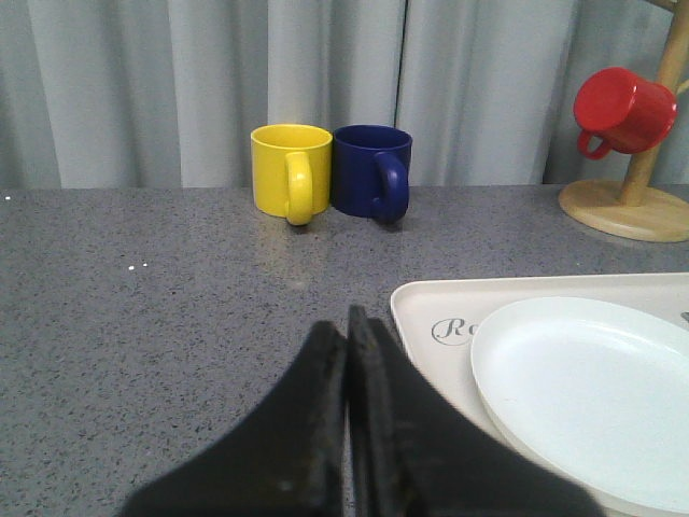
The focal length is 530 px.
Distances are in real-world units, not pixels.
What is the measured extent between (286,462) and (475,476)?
0.074 feet

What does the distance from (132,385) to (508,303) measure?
0.296 metres

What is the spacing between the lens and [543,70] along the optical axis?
0.622 m

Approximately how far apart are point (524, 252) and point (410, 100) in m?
0.222

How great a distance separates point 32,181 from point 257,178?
0.998 feet

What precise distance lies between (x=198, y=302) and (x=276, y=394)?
364 millimetres

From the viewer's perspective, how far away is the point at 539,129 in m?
0.660

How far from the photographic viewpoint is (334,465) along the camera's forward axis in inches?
3.01

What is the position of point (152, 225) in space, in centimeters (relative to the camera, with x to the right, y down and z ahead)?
(-20.1, -0.9, 55.2)

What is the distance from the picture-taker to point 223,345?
0.386 metres

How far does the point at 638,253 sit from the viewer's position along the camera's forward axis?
1.769 ft

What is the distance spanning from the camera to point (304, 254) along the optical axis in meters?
0.510

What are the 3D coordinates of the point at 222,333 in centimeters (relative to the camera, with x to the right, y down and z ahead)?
(-9.3, 7.4, 39.8)

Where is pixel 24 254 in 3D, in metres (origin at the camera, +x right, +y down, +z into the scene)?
(-0.295, 0.019, 0.490)

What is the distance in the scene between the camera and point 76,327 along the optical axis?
1.307 ft

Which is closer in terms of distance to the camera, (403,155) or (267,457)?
(267,457)

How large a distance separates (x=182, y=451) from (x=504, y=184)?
1.733 ft

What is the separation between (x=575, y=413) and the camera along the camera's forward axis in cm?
33.9

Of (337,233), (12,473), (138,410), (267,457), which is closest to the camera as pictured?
(267,457)

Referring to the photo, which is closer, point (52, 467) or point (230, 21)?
point (52, 467)

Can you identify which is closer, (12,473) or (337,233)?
(12,473)

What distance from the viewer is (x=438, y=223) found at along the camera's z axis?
1.923ft

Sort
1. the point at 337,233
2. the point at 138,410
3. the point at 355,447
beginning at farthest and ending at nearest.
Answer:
the point at 337,233 → the point at 138,410 → the point at 355,447
